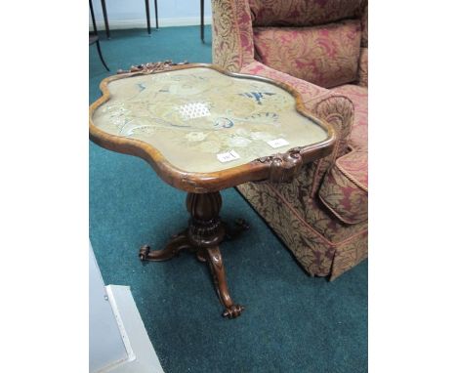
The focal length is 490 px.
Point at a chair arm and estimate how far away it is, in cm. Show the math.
Pixel: (320, 109)
Endpoints: (256, 61), (335, 159)
Size in pixels = sqrt((335 - 256)**2 + (159 - 61)**2) = 126 px
Physical size ~ 41.0 cm
Distance from the camera = focal length * physical size / size in pixels = 490 * 41.0 / 126 = 159.4 cm
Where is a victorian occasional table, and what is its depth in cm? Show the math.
Pixel: (206, 144)
Endpoints: (101, 87), (288, 181)
Size in pixels = sqrt((288 - 101)**2 + (181 - 87)**2) = 209 px
Physical size ~ 62.6 cm
Distance from the camera = focal length * physical size / size in pixels = 490 * 62.6 / 209 = 146.8 cm
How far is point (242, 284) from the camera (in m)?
1.83
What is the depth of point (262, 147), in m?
1.34
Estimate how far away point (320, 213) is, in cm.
170.1
